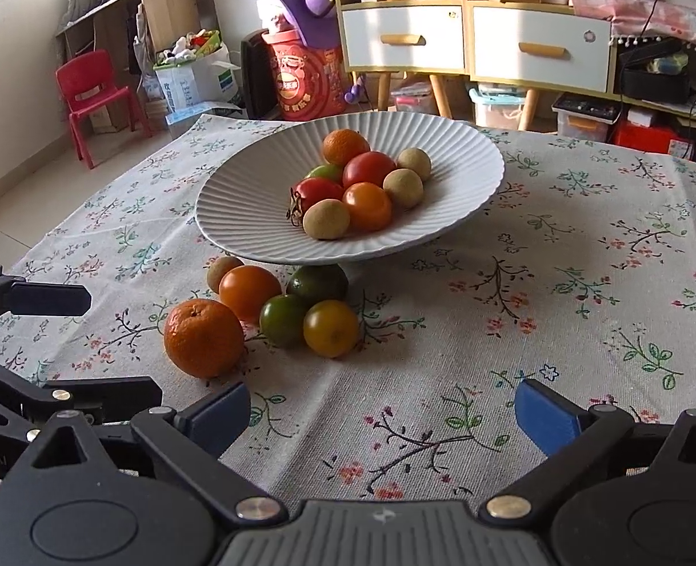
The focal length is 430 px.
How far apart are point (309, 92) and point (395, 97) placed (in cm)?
31.2

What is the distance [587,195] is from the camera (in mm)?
283

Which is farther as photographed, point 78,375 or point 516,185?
point 516,185

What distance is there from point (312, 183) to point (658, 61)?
98.7cm

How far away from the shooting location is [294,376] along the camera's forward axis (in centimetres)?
20.6

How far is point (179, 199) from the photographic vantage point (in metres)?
0.374

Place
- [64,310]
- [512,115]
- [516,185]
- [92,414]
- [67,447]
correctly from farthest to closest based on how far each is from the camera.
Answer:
[512,115] → [516,185] → [64,310] → [92,414] → [67,447]

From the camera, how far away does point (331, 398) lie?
7.56 inches

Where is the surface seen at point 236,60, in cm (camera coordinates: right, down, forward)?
(-47.9, -91.7, 155.8)

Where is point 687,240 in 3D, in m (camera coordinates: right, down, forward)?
(0.233, -0.030, 0.224)

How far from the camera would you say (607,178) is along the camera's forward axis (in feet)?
0.974

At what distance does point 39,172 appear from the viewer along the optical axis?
1.791 meters

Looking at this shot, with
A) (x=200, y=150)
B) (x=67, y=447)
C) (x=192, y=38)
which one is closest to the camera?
(x=67, y=447)

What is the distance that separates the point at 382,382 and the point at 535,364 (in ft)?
0.238

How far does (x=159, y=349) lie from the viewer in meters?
0.237

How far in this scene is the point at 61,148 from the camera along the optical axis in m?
1.943

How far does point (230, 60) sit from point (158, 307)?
1.651m

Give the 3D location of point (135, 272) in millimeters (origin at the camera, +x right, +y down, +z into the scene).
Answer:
(-166, -8, 302)

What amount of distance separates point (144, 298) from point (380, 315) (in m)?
0.169

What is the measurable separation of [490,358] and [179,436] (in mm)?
153

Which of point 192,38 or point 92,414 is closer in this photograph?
point 92,414

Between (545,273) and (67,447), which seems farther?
(545,273)

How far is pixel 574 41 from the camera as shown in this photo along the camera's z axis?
2.673 feet
